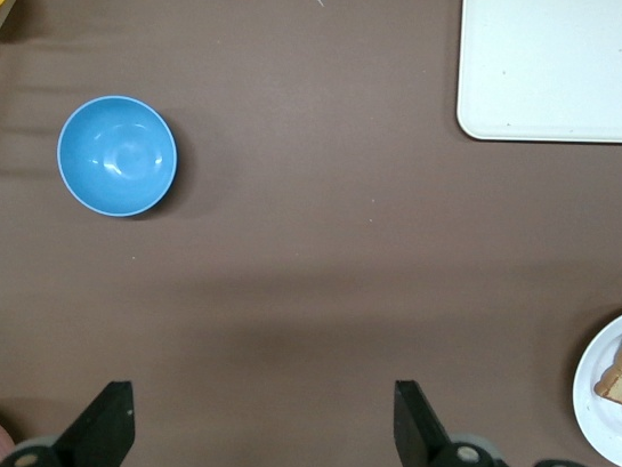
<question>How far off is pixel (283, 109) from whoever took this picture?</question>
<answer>536 millimeters.</answer>
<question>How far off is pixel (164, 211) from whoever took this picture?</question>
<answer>549 millimeters.</answer>
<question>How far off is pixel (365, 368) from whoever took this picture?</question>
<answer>588 millimeters.</answer>
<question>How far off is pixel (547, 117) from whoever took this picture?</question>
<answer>550 millimeters.</answer>
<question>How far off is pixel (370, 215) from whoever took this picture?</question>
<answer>559 millimeters.</answer>
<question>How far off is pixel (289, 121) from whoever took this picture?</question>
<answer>539 millimeters.</answer>
